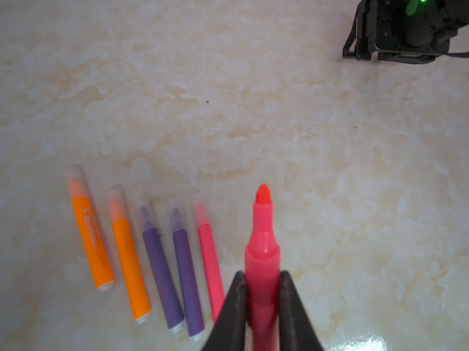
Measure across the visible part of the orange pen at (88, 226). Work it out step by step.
Real size ~ 14.0 cm
Endpoints: (70, 168), (107, 289)
Size in the image = sqrt((107 - 70)**2 + (289 - 168)**2) = 127 px
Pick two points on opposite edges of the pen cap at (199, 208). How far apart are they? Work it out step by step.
Real size ~ 4.3 cm
Endpoints: (195, 188), (203, 225)
Size in the image = sqrt((203 - 195)**2 + (225 - 188)**2) = 38 px
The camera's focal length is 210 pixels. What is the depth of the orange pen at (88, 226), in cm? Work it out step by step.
Depth = focal length * real size / size in the image = 210 * 14.0 / 127 = 23.1 cm
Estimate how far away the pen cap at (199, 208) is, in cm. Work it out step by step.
Depth = focal length * real size / size in the image = 210 * 4.3 / 38 = 23.8 cm
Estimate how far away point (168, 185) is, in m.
0.256
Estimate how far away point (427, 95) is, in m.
0.340
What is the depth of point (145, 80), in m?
0.299
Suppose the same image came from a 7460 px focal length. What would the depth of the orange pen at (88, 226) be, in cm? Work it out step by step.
Depth = focal length * real size / size in the image = 7460 * 14.0 / 127 = 822.4 cm
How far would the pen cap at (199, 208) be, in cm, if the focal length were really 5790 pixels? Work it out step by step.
Depth = focal length * real size / size in the image = 5790 * 4.3 / 38 = 655.2 cm
